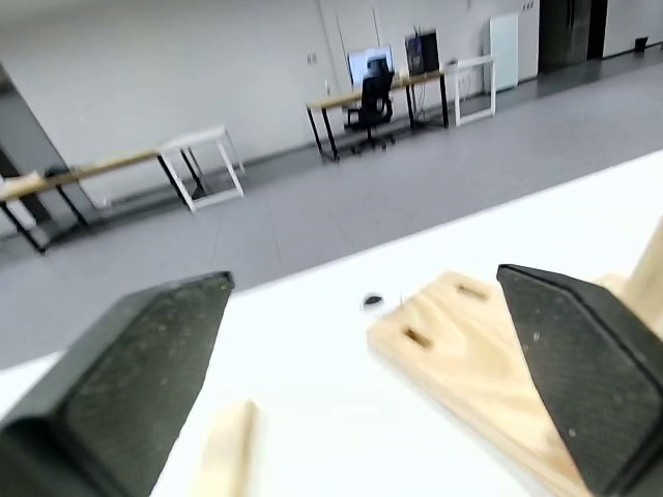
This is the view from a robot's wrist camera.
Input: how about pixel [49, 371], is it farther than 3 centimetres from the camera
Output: Yes
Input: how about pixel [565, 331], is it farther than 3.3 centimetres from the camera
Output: Yes
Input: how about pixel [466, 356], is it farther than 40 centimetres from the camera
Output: No
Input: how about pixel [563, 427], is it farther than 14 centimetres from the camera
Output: No
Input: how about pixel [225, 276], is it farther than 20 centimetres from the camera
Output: No
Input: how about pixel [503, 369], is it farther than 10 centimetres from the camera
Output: Yes
